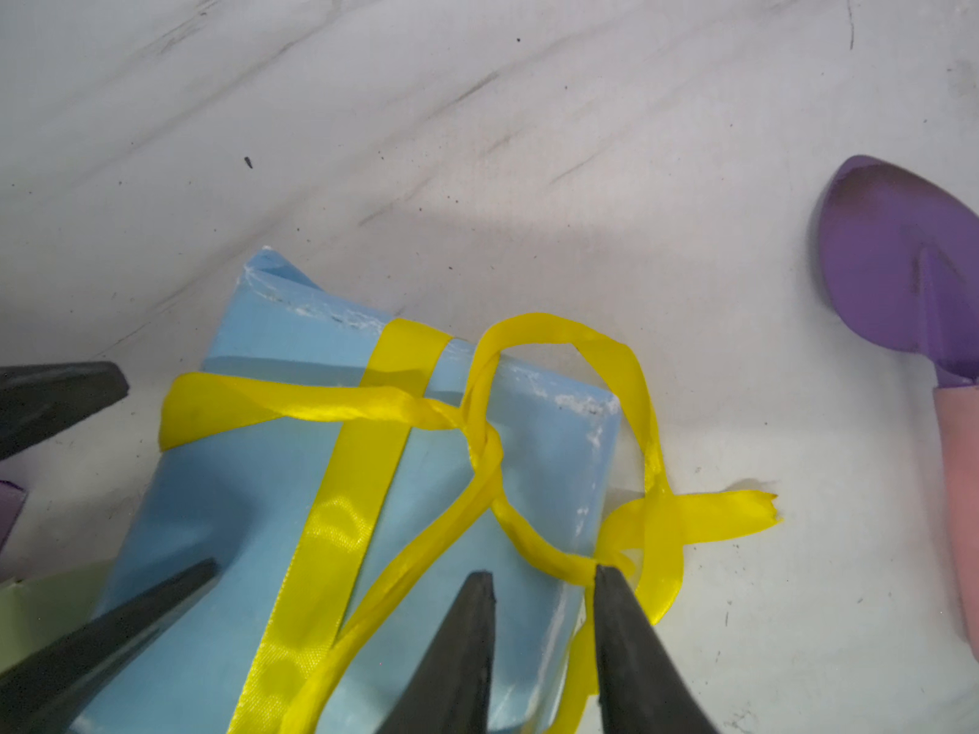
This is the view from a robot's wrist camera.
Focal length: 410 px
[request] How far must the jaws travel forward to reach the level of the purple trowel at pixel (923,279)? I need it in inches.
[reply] 4.1in in the pointing direction.
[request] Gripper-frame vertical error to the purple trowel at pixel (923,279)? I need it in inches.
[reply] The up/down offset of the purple trowel at pixel (923,279) from the tool axis, in the gripper's own frame, is 1.5in up.
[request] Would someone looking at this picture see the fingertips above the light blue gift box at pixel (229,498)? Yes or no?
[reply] No.
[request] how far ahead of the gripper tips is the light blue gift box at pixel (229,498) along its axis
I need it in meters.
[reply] I'd say 0.026m.
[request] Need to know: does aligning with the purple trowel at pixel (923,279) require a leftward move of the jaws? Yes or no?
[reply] no
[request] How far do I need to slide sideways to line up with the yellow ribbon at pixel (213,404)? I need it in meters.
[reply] 0.098m to the left to line up with the yellow ribbon at pixel (213,404).
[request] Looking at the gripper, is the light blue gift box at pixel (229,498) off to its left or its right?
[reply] From what I can see, left.
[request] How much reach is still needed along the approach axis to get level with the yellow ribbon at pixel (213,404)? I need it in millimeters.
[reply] Around 41mm to go.
